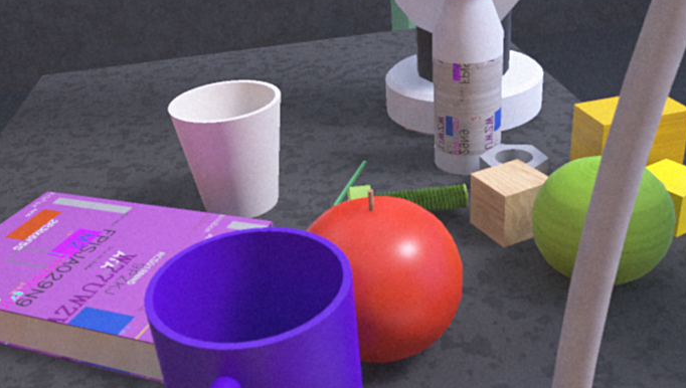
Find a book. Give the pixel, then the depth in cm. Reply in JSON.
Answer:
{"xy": [68, 279], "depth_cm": 39.3}

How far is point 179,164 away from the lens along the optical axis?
576mm

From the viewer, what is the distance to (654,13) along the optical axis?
189 mm

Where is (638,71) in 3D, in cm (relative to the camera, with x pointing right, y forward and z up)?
(7.6, 19.3, 3.1)

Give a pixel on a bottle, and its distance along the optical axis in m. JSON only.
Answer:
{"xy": [467, 72], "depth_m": 0.484}

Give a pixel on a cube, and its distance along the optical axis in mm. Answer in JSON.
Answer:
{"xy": [505, 201], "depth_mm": 420}

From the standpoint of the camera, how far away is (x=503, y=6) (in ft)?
1.729

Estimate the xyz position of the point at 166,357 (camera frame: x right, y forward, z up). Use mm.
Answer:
(-62, 252, -57)

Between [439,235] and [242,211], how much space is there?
0.189 meters

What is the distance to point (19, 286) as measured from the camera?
391 millimetres

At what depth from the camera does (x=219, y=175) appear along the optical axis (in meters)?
0.468

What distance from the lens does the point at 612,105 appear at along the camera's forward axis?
1.537 feet

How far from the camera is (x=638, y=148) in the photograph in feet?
0.647

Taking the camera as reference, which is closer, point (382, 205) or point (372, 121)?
point (382, 205)

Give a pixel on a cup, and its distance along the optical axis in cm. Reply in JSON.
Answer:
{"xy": [232, 145], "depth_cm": 45.5}

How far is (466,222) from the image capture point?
0.463 meters

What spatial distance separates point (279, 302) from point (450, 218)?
0.598 ft

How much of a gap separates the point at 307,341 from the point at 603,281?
9.5 centimetres

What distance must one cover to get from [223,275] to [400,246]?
7.7 centimetres

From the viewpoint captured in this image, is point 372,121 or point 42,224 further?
point 372,121
